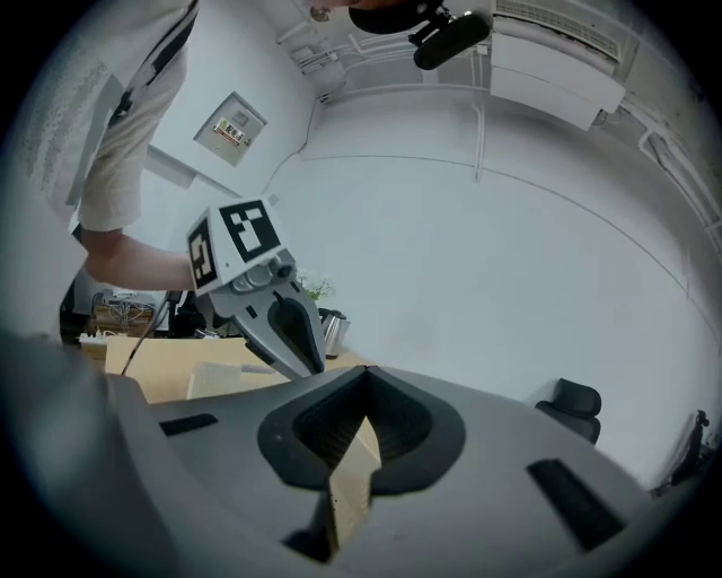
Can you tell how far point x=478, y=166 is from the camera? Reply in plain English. 85 cm.
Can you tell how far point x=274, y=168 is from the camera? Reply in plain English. 148 cm.
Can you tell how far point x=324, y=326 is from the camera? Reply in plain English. 80 cm.
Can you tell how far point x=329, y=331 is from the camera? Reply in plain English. 80 cm.
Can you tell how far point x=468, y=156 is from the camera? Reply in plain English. 91 cm.
